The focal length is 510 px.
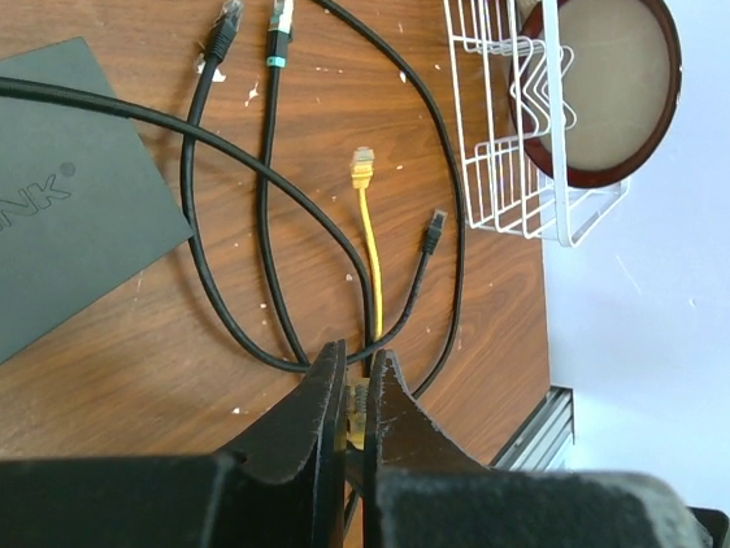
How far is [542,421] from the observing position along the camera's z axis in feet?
2.31

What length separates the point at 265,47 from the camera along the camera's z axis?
321 millimetres

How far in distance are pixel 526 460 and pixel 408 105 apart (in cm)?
49.4

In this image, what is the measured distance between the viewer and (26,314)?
213mm

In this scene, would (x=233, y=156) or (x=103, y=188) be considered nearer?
(x=103, y=188)

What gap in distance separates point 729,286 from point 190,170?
25.25 inches

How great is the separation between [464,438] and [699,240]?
0.39m

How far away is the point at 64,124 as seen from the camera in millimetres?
218

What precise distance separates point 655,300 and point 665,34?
1.222ft

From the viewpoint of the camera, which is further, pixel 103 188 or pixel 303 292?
pixel 303 292

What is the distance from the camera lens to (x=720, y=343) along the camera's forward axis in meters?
0.63

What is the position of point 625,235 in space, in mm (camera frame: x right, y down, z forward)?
(351, -52, 663)

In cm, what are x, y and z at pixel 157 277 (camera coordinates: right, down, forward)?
(-11.2, 0.2, 27.9)

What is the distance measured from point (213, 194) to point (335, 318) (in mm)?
133

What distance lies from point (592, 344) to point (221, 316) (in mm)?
614

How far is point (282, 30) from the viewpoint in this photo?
31.2 cm

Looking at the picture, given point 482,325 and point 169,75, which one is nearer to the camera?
point 169,75

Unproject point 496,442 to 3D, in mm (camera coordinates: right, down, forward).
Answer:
(159, 203, 603)

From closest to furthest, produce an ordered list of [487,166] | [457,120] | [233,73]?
1. [233,73]
2. [457,120]
3. [487,166]

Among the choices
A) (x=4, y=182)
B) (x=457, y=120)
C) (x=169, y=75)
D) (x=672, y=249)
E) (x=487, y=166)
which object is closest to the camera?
(x=4, y=182)

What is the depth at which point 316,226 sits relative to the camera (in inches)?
14.29

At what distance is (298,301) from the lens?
1.163 ft

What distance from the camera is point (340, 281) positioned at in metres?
0.39
